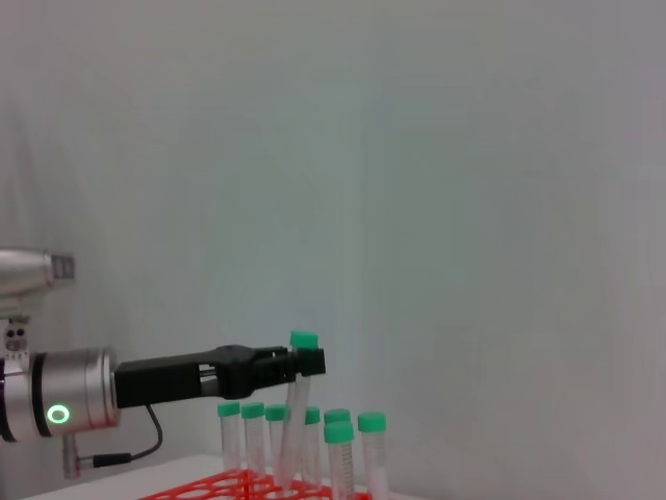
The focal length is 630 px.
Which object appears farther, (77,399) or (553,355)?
(553,355)

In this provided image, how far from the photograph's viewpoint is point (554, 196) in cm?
56.6

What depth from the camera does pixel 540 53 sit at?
568 millimetres

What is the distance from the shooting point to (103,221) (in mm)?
1021

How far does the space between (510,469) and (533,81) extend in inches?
14.22

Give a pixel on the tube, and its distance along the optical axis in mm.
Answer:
(297, 411), 520 mm

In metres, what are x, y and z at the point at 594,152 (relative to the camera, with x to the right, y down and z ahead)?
(0.218, -0.085, 0.543)

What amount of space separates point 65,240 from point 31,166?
17.2 cm

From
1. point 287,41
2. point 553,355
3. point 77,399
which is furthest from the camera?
point 287,41

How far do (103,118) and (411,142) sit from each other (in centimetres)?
57.8

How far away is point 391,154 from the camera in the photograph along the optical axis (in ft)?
2.20

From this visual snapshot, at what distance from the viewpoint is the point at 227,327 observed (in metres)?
0.85

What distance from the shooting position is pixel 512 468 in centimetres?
60.1

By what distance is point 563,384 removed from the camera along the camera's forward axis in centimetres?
56.8

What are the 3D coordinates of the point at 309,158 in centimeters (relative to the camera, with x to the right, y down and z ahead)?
(-3.6, -11.0, 74.4)

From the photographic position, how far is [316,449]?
0.53m

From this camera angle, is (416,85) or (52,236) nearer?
(416,85)

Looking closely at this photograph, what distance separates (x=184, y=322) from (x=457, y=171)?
1.553 feet
